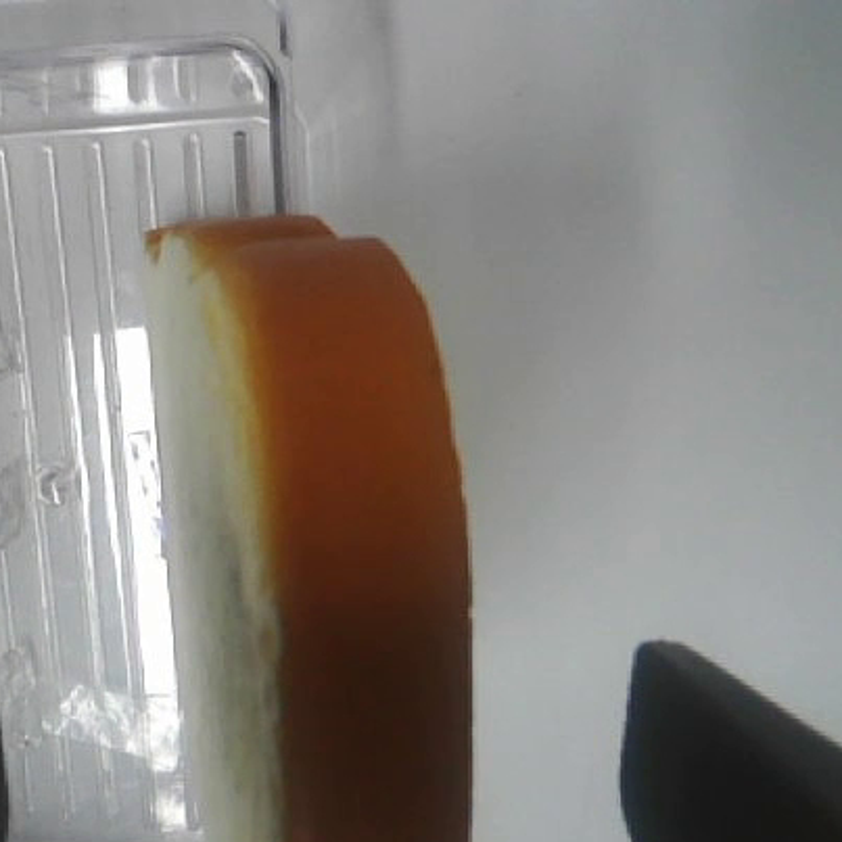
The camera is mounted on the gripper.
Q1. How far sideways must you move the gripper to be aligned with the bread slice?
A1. right by 0.002 meters

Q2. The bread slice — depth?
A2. 0.104 meters

